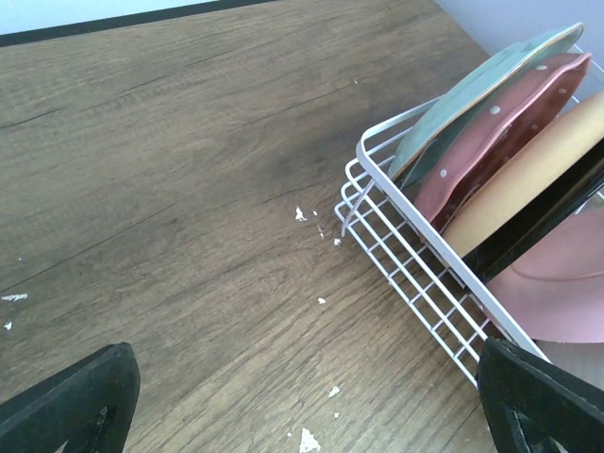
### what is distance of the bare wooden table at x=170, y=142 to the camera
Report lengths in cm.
35.6cm

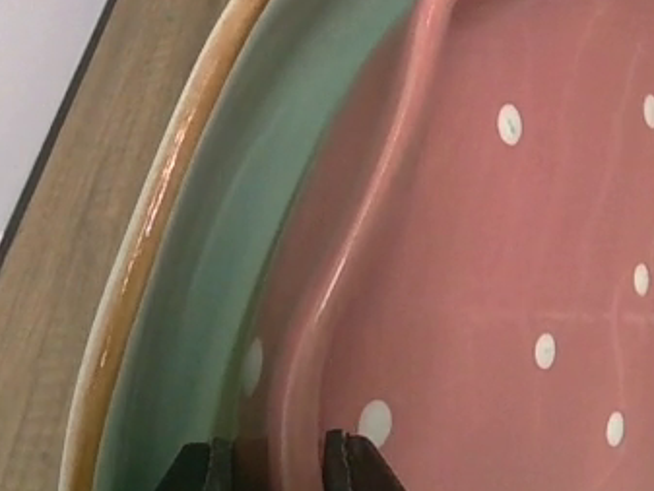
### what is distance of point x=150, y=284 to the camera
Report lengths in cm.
7.5cm

